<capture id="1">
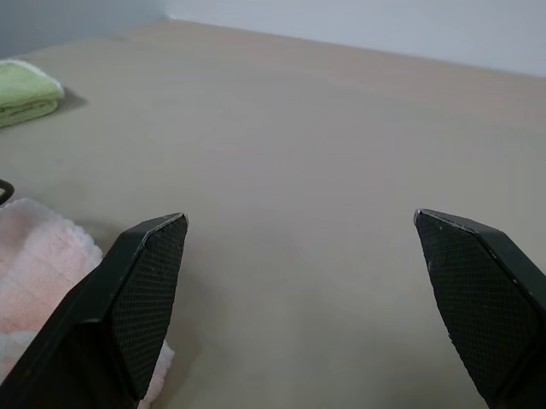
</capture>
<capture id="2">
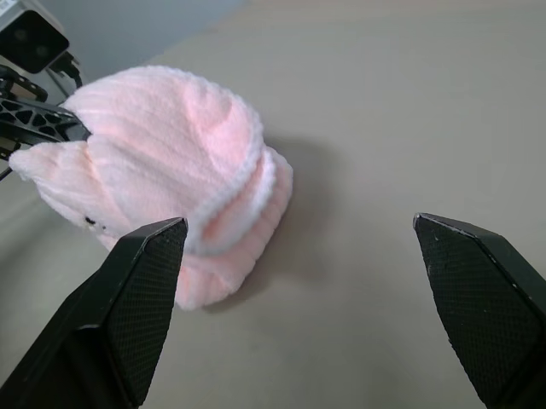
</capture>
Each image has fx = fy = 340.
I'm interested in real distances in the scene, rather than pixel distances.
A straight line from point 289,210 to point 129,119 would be 11.4 centimeters long.
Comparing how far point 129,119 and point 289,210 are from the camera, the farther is point 289,210.
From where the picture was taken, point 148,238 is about 7.5 centimeters away.
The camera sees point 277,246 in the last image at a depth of 20.9 centimeters.
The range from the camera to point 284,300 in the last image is 17.8 centimeters.
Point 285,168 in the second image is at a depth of 22.3 centimeters.
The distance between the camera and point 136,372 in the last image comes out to 6.6 centimeters.
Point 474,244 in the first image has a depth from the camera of 7.4 centimeters.
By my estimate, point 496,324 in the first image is 6.6 centimeters from the camera.
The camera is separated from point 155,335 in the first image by 7.6 centimeters.
